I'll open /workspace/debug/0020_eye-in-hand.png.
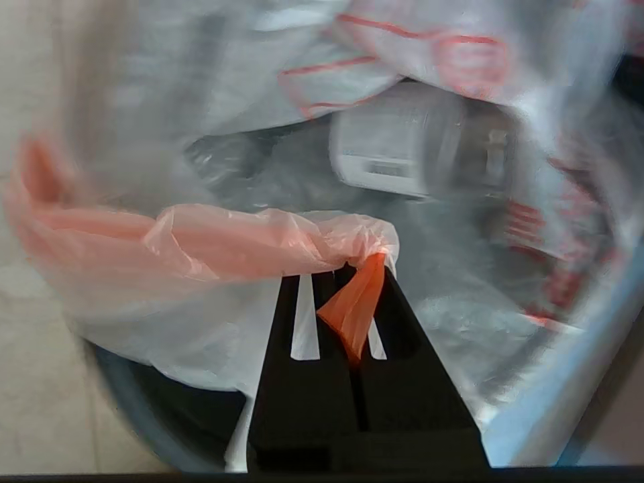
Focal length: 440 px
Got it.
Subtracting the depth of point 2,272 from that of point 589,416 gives 83.9 cm.
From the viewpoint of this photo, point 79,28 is 30.6 cm away.
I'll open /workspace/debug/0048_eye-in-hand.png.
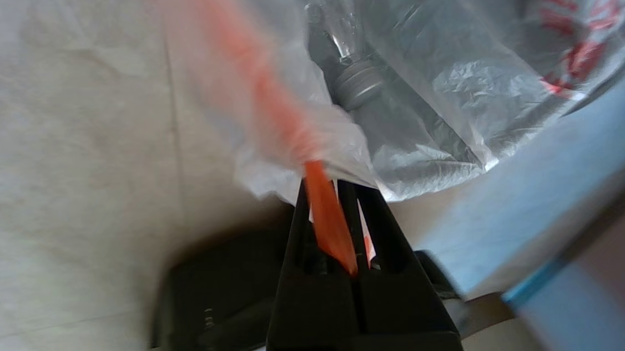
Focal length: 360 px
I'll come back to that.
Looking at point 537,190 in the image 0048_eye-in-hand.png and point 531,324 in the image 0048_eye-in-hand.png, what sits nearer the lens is point 537,190 in the image 0048_eye-in-hand.png.
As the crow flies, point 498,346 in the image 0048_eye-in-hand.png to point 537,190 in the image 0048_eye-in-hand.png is 53.5 cm.
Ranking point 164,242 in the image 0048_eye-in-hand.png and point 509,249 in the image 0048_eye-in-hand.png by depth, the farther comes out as point 509,249 in the image 0048_eye-in-hand.png.
